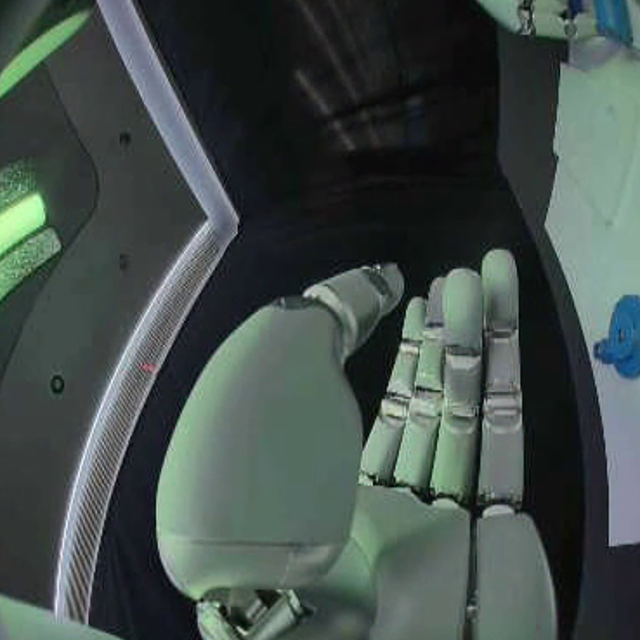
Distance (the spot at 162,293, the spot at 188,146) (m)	0.91
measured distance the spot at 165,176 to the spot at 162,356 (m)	0.99
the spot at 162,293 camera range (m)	1.35
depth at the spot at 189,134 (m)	1.48
